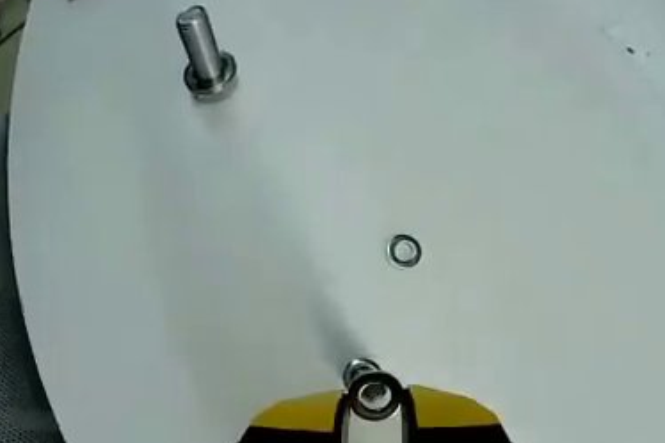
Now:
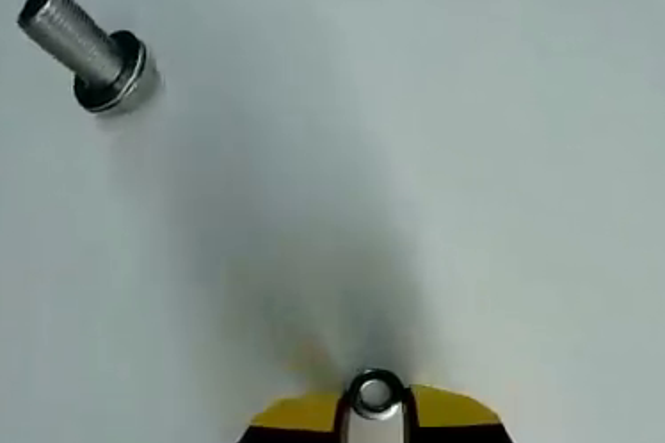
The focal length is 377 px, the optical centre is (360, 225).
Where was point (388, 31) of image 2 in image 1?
[385, 61]
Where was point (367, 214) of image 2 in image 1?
[385, 147]
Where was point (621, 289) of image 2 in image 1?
[542, 185]
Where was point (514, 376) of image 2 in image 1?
[484, 231]
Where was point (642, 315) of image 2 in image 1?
[563, 202]
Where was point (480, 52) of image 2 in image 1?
[436, 69]
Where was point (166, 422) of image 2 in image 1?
[262, 281]
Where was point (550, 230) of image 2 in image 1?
[487, 153]
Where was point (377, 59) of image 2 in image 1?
[381, 75]
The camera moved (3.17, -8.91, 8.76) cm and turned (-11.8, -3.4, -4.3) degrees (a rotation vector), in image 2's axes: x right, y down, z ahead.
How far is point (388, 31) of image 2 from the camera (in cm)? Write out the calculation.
In image 1: (385, 61)
Lens distortion: too large to triangulate
Estimated depth: about 13.5 cm
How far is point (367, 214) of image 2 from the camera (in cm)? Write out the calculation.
In image 1: (385, 147)
Lens distortion: small
With the camera's turn undone = (385, 147) rotated by (11.8, 3.4, 4.3) degrees = (419, 64)
Disparity in y = 64 - 214 = -150 px
Pixels from centre = 64 - 225 = -161 px
Depth = (focal length * move down - pixels from centre * move ahead) / disparity = (377 * (-8.91) - (-161) * 8.76) / (-150) = (-3359.07 - (-1410.36)) / (-150) = -1948.71 / (-150) = 13.0 cm
